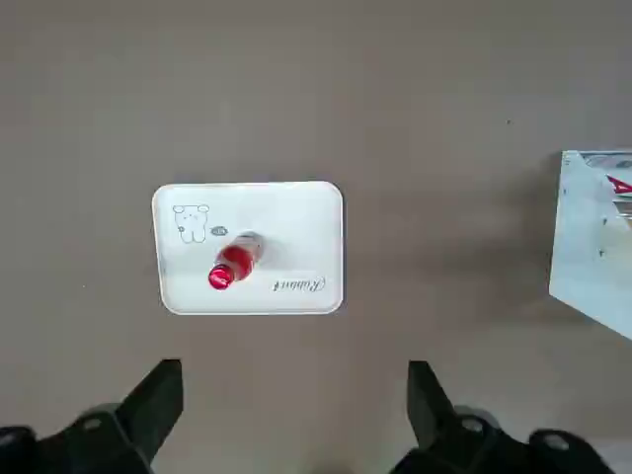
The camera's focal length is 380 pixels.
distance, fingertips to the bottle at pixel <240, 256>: 0.36 metres
